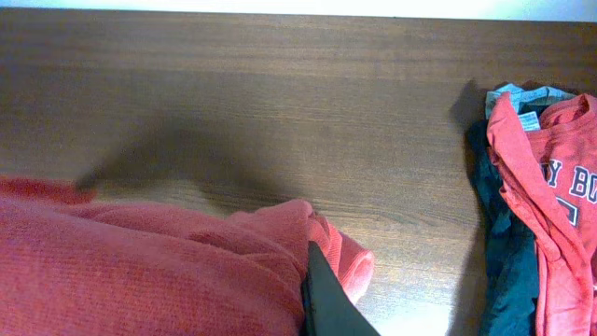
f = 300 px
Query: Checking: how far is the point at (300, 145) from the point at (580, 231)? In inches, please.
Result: Approx. 18.0in.
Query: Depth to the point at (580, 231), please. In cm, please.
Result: Approx. 45.3cm.
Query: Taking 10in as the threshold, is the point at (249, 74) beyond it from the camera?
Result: Yes.
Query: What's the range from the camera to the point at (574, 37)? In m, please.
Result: Approx. 0.585m.
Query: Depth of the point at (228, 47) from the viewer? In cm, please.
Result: Approx. 63.6cm.
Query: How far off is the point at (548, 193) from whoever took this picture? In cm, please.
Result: Approx. 44.2cm.
